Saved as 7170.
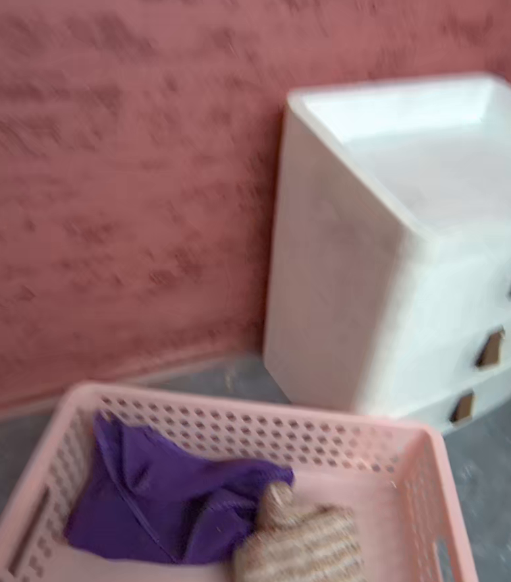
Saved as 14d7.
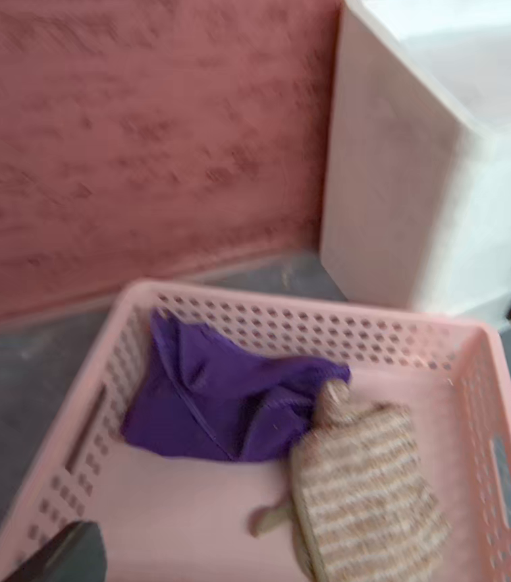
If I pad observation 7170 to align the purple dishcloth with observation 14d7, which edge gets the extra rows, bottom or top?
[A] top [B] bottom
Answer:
B
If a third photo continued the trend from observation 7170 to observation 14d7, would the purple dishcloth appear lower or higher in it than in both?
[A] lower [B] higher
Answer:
B
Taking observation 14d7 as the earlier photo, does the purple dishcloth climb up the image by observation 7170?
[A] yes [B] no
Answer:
B
